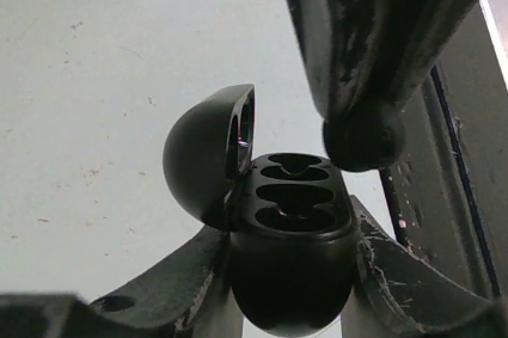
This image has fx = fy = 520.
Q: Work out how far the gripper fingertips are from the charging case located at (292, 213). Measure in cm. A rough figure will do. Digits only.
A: 4
